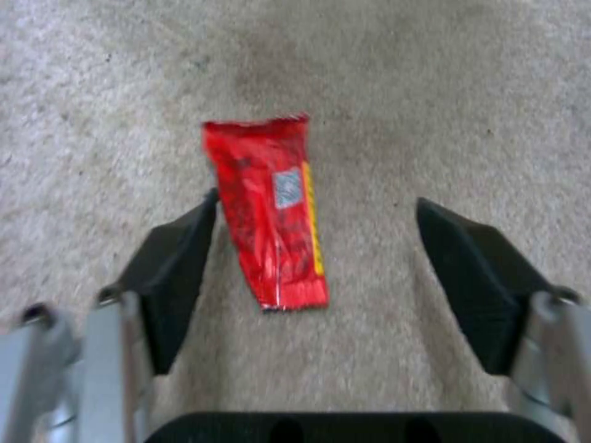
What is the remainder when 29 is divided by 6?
5
Identify the one closer to the camera: pixel (x=178, y=252) or pixel (x=80, y=109).
Pixel (x=178, y=252).
How far does the red wrapper seen at (x=270, y=210) lie from the point of view of this shot? A rough figure will do.
Roughly 13 cm.
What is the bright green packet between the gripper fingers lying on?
The packet is red, not green; it's on a speckled grey-beige surface.
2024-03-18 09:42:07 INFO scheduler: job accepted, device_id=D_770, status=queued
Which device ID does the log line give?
D_770
Distance from camera to pixel (x=127, y=168): does it exceed 27 cm? Answer yes or no.
No.
Pixel (x=468, y=105) — depth? A rough figure will do.
Roughly 19 cm.
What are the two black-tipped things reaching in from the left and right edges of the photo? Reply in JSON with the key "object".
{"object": "gripper fingers"}
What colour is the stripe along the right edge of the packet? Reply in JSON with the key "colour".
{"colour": "yellow"}
